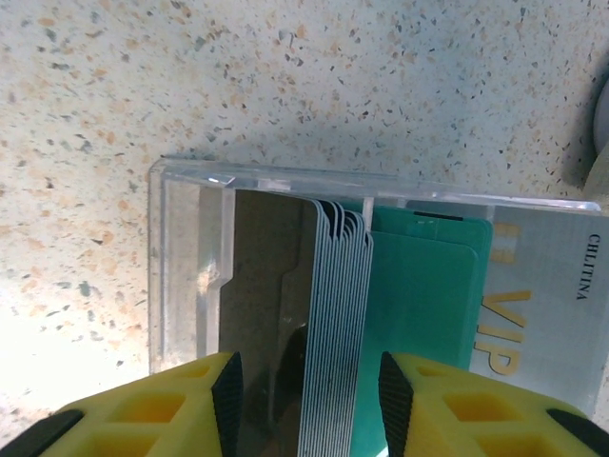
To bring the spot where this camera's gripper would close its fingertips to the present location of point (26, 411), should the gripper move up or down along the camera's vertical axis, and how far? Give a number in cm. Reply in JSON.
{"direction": "down", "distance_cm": 2.4}

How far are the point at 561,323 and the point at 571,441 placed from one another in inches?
2.07

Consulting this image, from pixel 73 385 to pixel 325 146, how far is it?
120 mm

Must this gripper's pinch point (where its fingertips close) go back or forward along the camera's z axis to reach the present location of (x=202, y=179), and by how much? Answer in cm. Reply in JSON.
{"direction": "forward", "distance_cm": 2.7}

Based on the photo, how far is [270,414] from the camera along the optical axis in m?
0.087

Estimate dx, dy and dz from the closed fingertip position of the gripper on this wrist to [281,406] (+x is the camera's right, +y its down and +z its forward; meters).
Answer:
(-0.007, 0.005, -0.008)

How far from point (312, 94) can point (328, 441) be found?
109 mm

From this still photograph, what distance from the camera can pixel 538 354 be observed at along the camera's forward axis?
99 mm

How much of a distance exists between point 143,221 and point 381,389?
3.49 inches

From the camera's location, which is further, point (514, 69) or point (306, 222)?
point (514, 69)

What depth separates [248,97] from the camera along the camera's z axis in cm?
12.5

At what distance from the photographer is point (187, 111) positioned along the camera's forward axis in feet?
0.391

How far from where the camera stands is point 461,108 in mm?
155

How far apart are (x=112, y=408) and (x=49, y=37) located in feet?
0.332

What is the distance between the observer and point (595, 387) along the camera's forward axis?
98 millimetres

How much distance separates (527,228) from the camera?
0.320ft

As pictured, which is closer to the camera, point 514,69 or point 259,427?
point 259,427

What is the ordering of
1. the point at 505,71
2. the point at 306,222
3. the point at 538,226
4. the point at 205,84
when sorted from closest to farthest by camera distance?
1. the point at 306,222
2. the point at 538,226
3. the point at 205,84
4. the point at 505,71

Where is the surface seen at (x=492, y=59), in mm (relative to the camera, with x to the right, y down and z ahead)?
(79, -73, 155)

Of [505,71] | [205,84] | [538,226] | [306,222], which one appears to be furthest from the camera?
[505,71]

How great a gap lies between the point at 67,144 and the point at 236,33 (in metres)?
0.062

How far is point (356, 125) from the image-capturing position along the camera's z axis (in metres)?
0.140

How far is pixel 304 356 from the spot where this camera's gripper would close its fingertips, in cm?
1.5

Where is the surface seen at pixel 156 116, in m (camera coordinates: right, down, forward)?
(-0.047, -0.036, 0.116)

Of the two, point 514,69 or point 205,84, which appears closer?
point 205,84

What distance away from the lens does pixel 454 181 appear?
16.1cm

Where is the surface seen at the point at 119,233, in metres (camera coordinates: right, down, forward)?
(-0.060, 0.000, 0.120)
